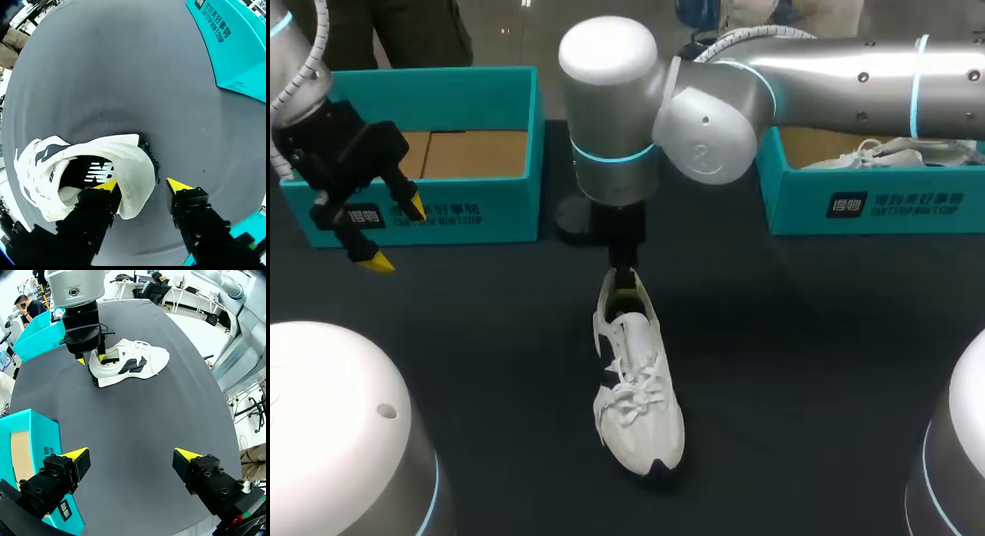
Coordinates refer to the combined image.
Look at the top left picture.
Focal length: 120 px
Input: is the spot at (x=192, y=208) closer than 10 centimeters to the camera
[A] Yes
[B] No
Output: A
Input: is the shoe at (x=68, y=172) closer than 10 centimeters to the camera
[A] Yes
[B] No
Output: B
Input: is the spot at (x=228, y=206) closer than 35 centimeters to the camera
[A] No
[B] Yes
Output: B
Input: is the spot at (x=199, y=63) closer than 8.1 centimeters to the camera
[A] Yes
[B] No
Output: B
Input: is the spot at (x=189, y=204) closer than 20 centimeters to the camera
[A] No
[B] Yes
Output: B
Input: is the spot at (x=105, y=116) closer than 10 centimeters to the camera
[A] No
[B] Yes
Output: A
